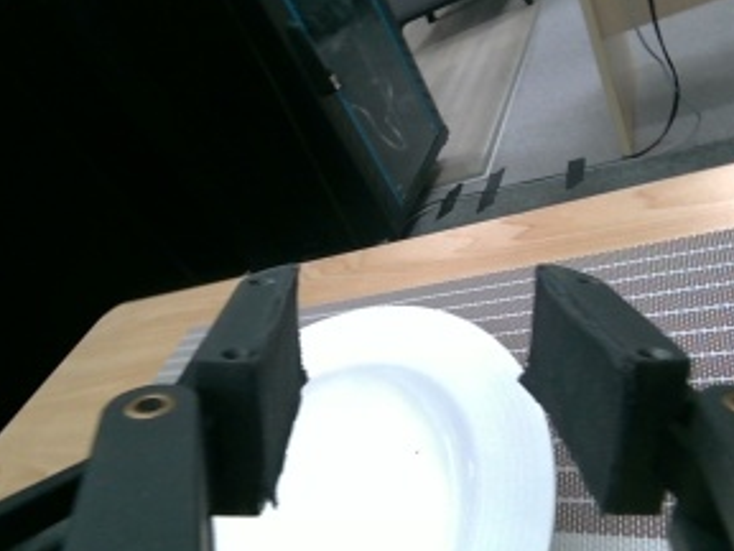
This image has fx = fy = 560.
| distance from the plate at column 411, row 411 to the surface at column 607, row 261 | 13.1 cm. |
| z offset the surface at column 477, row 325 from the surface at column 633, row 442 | 22.2 cm. |
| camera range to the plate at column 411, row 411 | 24.9 cm. |
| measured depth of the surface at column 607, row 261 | 28.6 cm. |
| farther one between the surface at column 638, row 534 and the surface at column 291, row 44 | The surface at column 291, row 44. |
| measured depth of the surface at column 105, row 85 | 131.0 cm. |
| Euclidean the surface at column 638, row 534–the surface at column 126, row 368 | 40.9 cm. |
